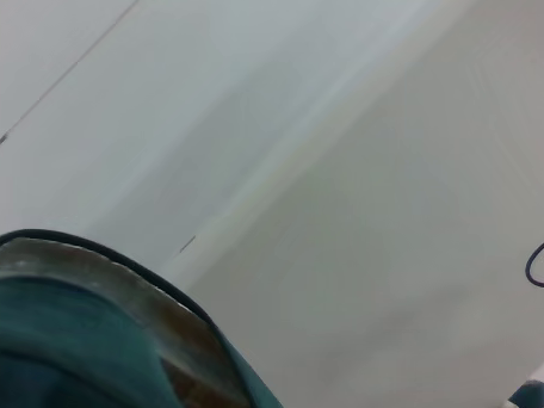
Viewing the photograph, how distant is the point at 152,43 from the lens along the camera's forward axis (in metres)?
0.658

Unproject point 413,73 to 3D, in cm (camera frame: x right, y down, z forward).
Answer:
(26.1, -24.3, 137.5)

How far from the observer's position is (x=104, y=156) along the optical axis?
0.769 meters

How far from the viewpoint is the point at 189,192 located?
1056 mm

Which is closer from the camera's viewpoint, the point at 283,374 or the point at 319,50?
the point at 319,50

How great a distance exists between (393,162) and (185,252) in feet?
1.463

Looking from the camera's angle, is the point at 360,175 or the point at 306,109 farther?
the point at 360,175

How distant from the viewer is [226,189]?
1.180 meters

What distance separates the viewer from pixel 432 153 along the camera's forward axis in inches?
55.46

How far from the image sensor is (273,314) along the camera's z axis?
1412 mm

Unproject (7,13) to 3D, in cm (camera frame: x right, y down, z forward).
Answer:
(-17.9, -13.0, 48.6)

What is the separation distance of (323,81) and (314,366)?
1.972ft

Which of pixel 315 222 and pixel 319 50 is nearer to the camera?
pixel 319 50

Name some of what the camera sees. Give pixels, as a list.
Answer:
- blue bag [28,385]

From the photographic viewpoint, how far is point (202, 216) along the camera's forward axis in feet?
3.928

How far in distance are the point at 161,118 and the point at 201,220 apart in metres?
0.425

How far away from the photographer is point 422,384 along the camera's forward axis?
4.786 ft

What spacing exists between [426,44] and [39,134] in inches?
34.38
